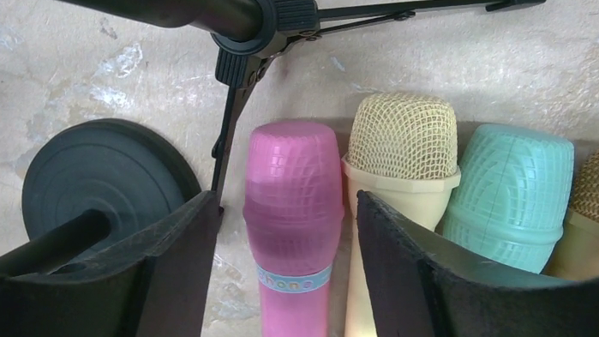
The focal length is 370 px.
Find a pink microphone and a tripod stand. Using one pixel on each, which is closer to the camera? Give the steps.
Pink microphone: pixel (293, 159), depth: about 15.3 cm
Tripod stand: pixel (249, 30), depth: about 10.8 cm
Comparison: 10.8 < 15.3
Closer to the camera: tripod stand
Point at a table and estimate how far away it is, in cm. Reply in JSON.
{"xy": [48, 56], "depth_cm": 20.9}
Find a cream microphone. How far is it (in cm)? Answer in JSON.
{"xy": [401, 150], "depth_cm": 14.5}
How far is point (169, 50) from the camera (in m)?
0.196
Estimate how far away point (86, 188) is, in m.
0.202
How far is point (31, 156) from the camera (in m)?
0.223
